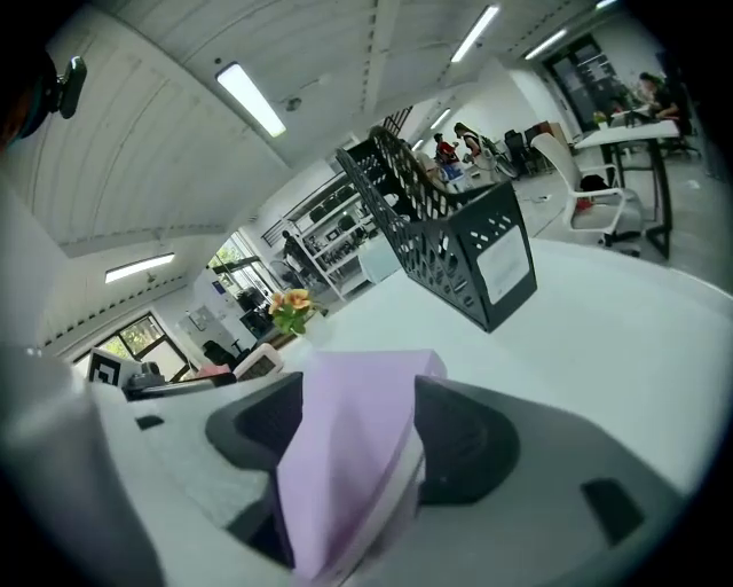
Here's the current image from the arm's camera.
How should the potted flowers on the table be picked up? Grip them by the pot rather than the petals or leaves, and keep them upright.
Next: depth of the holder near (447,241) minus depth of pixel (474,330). Estimated -0.03 meters.
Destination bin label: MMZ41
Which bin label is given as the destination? The destination bin label is MMZ41.
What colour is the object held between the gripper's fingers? It is light purple.
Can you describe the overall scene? This is a tilted wide-angle view of a bright indoor workspace, with a gripper over a white table. An openwork file holder and a small pot of flowers stand on the table. Behind them are shelves, chairs, desks and a few people under long ceiling lights.
